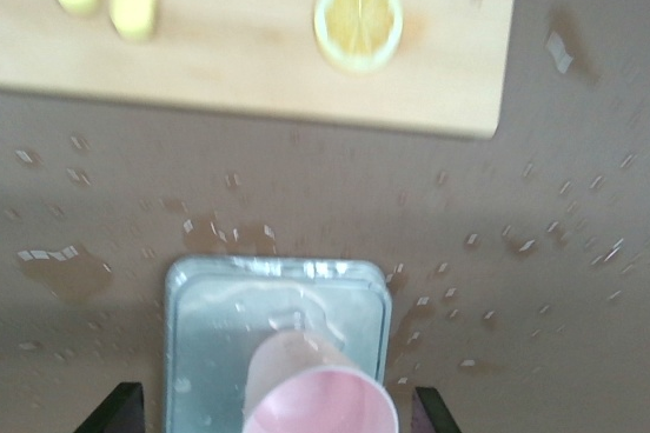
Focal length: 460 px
From the end effector fingertips to the scale at pixel x=226, y=301 it is 13 cm.
The end effector points straight at the pink cup at pixel x=320, y=421 after shifting 2 cm to the right and 6 cm down.
The fingertips would draw level with the pink cup at pixel x=320, y=421 after a forward move of 10 cm.
